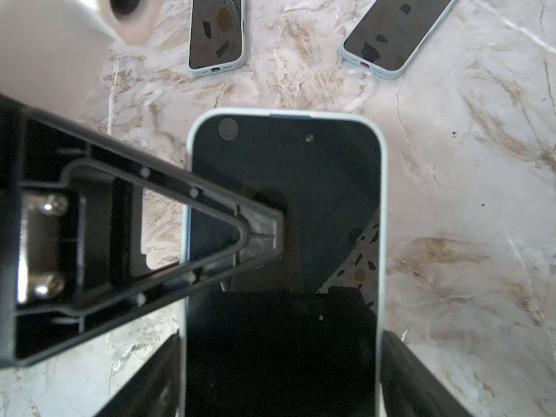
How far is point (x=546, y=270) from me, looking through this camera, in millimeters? About 189 millimeters
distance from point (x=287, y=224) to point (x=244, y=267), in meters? About 0.021 meters
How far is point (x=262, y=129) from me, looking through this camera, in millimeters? About 93 millimeters
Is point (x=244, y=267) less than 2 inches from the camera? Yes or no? No
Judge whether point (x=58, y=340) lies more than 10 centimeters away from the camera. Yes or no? No
